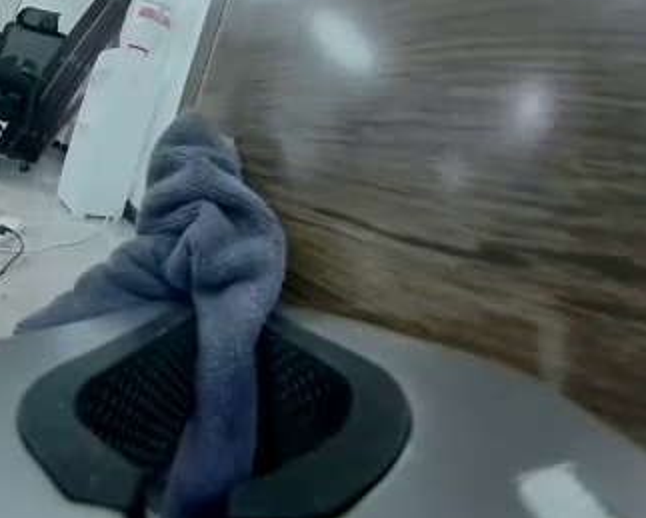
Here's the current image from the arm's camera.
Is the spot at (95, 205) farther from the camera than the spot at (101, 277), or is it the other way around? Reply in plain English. Depth comparison of the spot at (95, 205) and the spot at (101, 277): the farther is the spot at (95, 205).
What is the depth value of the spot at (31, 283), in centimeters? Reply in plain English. Measured from the camera, the spot at (31, 283) is 55.8 centimetres away.
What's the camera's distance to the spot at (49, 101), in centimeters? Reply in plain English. In camera coordinates, the spot at (49, 101) has a depth of 125.6 centimetres.
